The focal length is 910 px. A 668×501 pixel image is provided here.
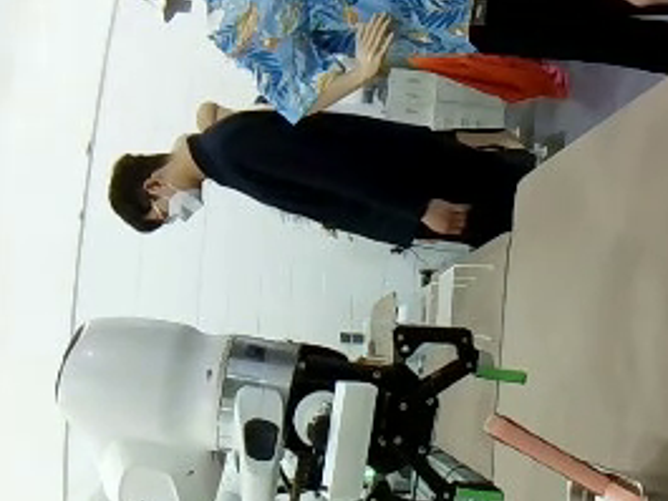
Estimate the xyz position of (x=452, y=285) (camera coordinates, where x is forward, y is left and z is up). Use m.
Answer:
(2.464, -0.319, -0.094)

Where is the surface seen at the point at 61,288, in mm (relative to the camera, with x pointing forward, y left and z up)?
(4133, 1267, -148)

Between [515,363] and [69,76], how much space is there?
139.60 inches

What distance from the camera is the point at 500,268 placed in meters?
2.074

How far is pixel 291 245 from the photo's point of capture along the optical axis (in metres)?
4.318

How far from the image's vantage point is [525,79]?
380.3cm

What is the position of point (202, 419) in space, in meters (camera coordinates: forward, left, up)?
(0.628, 0.093, -0.115)

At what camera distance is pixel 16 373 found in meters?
4.070

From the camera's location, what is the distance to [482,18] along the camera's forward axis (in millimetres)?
2002

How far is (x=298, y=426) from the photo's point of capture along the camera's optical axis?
1.986 ft

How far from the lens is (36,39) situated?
4249mm

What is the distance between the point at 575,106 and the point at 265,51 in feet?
6.495

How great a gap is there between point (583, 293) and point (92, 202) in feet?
11.583

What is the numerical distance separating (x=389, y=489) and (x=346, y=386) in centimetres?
11.8

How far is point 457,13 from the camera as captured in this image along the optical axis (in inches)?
79.42

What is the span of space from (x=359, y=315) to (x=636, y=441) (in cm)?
363.0

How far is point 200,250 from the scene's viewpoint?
4239 millimetres
